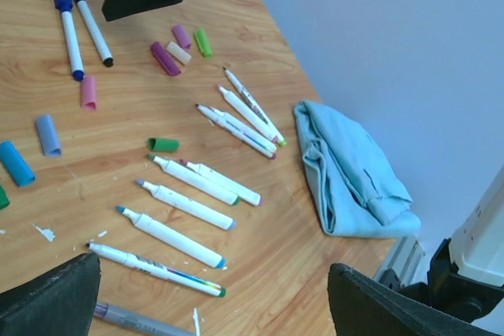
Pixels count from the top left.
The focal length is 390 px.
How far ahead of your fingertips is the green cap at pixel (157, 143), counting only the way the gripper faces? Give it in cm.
About 20.4cm.
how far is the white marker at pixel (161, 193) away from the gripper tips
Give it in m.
Estimated at 0.204m.
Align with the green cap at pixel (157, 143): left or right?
I'm going with left.
